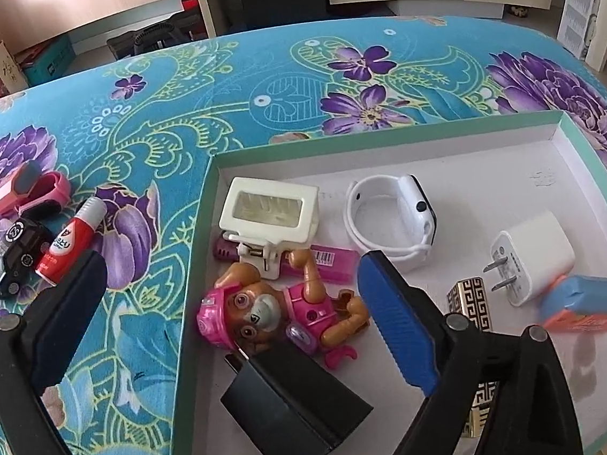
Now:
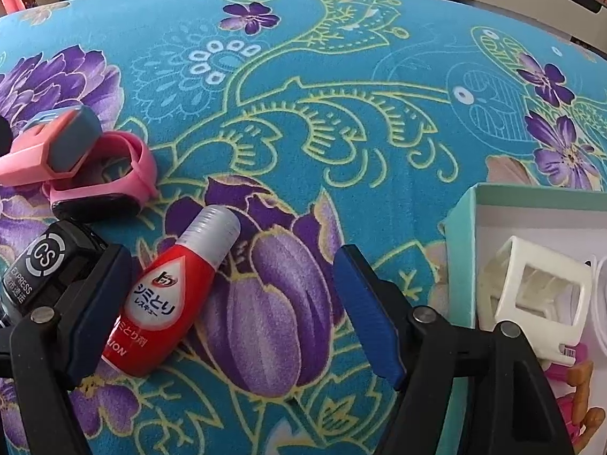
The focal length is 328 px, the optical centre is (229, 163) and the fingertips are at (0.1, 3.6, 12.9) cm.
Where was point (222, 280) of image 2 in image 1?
[99, 235]
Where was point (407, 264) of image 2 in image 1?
[193, 211]
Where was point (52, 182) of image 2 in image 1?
[18, 201]
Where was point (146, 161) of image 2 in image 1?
[62, 182]
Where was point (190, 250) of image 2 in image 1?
[78, 218]
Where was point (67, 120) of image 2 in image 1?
[22, 168]
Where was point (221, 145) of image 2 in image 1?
[104, 169]
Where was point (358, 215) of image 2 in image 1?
[170, 190]
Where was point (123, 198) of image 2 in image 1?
[51, 202]
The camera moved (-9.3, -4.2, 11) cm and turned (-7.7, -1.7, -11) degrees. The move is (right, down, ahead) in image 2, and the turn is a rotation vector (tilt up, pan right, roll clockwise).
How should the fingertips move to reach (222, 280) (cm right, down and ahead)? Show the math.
In image 1: (99, 235)
Lens distortion: too large to triangulate
Depth by eye ≈ 12.5 cm
Right of the camera ≈ -0.3 cm
Down from the camera ≈ 4.7 cm
From the fingertips = (right, down, depth) - fingertips = (-0.3, 4.7, 12.5) - (0.1, 3.6, 12.9) = (-0.4, 1.1, -0.4) cm
Is that point where the fingertips would close? yes
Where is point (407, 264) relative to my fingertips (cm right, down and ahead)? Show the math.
In image 1: (193, 211)
Lens distortion: too large to triangulate
Depth by eye ≈ 11.6 cm
Right of the camera ≈ 7.3 cm
Down from the camera ≈ 4.1 cm
From the fingertips = (right, down, depth) - fingertips = (7.3, 4.1, 11.6) - (0.1, 3.6, 12.9) = (7.2, 0.5, -1.3) cm
Is that point where the fingertips would close? no
